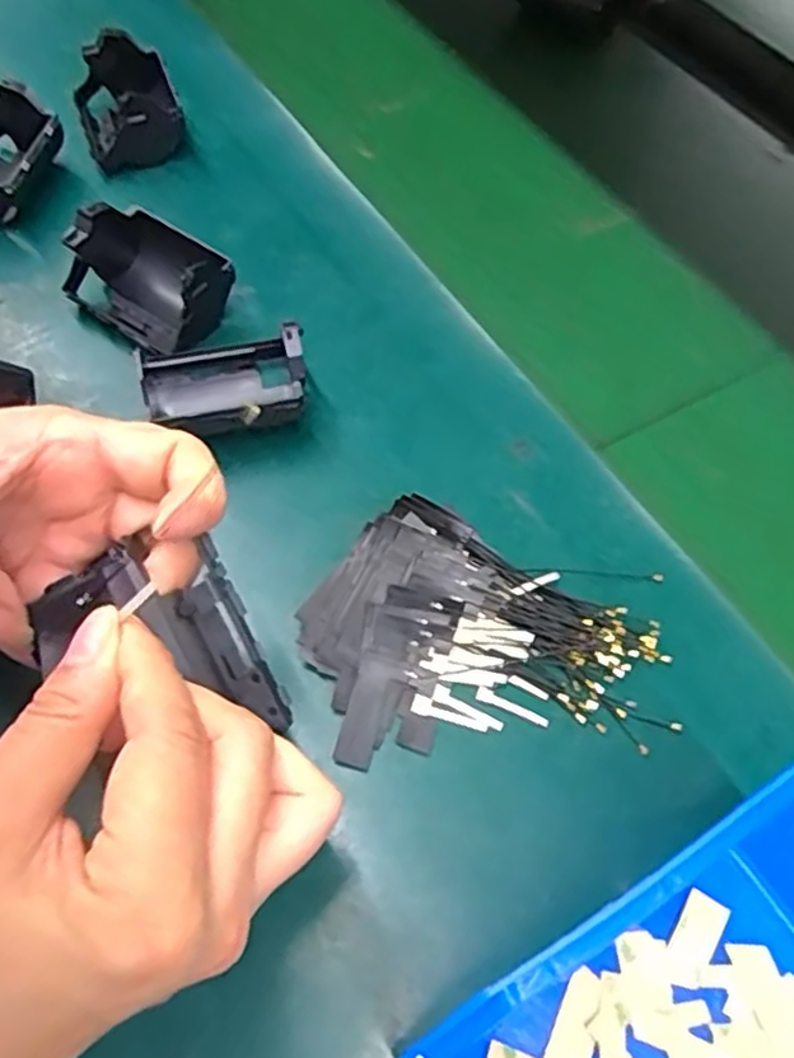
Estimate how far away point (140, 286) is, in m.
0.363
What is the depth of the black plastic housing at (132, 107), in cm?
45.1
